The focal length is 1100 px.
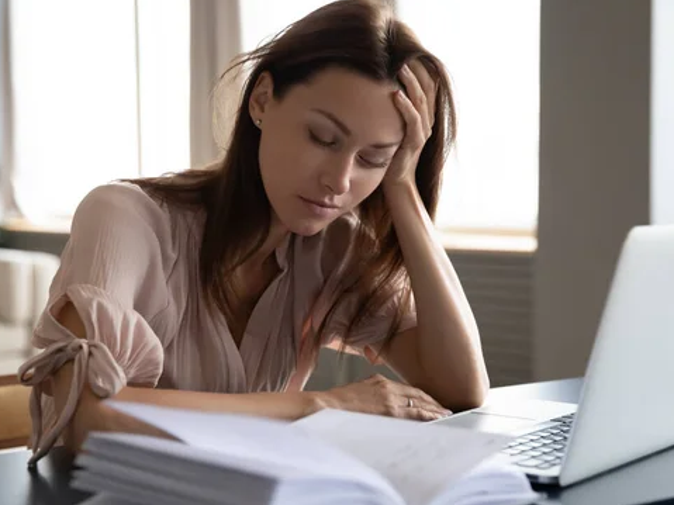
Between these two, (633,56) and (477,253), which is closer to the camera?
(633,56)

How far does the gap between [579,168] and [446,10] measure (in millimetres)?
1026

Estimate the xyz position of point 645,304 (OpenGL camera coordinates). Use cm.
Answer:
(27, -5, -97)

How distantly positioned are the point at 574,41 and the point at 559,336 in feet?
2.69

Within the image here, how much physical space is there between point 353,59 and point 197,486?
0.91 metres

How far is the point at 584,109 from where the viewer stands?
2941mm

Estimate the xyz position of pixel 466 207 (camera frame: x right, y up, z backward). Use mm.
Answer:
(448, 156, -3786)

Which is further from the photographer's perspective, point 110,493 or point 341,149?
point 341,149

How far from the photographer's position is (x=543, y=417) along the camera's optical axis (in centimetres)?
132

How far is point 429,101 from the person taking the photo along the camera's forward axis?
168cm

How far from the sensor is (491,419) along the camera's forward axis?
4.37ft

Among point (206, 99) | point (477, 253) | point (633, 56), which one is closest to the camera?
point (633, 56)

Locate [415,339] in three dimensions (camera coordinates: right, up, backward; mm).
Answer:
(129, -143, -1801)

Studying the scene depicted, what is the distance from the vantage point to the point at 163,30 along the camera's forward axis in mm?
5343

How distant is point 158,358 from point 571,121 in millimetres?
1843

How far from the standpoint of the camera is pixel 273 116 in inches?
63.2

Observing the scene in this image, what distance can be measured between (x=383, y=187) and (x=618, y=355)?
2.85 feet

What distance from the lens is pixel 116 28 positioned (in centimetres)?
590

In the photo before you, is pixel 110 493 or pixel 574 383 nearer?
pixel 110 493

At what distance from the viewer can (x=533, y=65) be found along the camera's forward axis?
3551 millimetres

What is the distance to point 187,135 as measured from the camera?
5.28 m

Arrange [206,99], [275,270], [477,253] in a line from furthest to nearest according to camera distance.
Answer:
[206,99], [477,253], [275,270]

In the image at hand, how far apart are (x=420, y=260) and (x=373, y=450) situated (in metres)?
0.88
